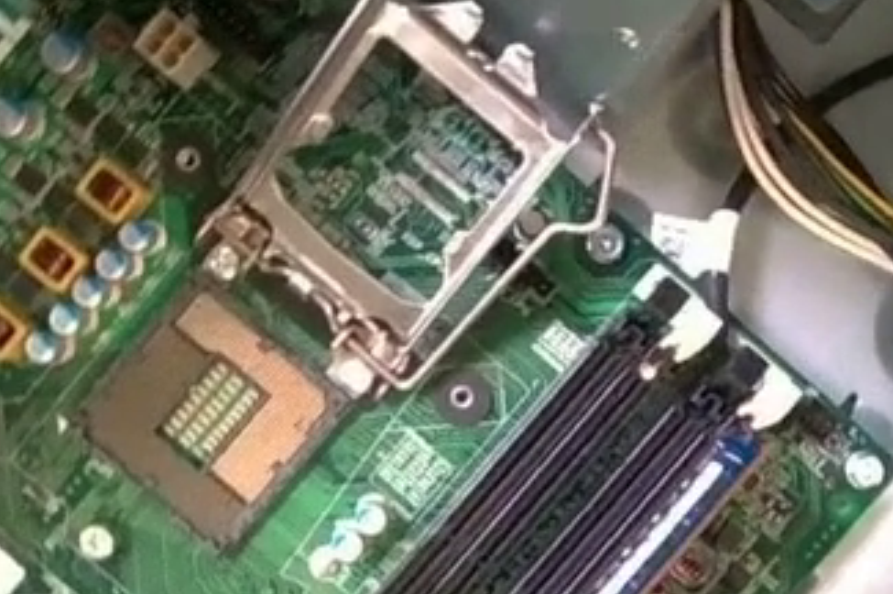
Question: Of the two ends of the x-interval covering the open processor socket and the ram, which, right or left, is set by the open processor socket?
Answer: Left.

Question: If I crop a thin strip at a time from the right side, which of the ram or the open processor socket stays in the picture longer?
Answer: The open processor socket.

